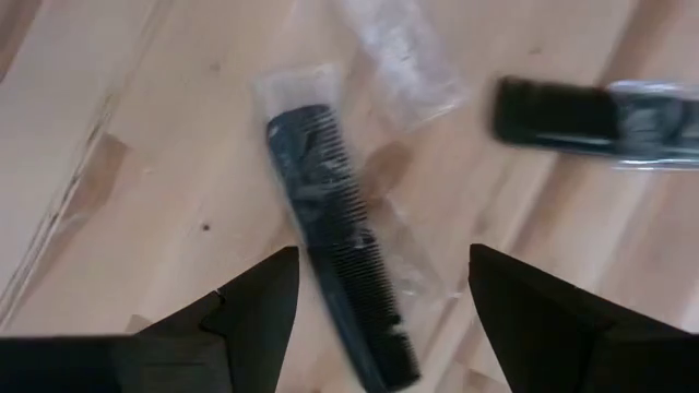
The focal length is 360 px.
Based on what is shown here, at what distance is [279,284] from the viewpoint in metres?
0.082

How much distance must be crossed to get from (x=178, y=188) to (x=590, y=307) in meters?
0.149

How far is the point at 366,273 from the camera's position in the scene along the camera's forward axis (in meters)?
0.153

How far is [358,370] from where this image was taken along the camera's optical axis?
0.153m

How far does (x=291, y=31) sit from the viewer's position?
0.150 metres

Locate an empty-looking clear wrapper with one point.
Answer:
[399,55]

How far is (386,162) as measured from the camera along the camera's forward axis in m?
0.155

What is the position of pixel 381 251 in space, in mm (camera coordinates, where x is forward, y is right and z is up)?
(156, 11, -24)

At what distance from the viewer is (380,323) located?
6.03 inches

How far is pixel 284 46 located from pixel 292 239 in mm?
83

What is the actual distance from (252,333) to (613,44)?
0.190 m

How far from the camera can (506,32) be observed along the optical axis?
15.6 cm

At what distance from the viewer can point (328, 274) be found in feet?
0.491

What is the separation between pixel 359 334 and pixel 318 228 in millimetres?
49

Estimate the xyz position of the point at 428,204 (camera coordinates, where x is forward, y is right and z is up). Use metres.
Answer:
(0.157, 0.032, -0.003)
